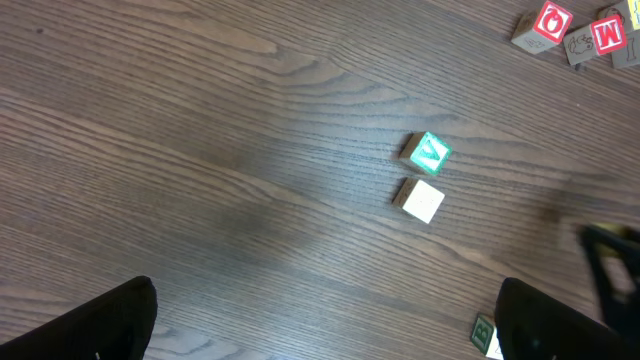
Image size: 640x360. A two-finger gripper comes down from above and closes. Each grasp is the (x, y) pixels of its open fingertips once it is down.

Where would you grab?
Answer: [[390, 157], [448, 161]]

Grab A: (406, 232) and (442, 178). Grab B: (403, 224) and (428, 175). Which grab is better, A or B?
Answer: A

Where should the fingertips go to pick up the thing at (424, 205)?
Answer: [[383, 170], [442, 224]]

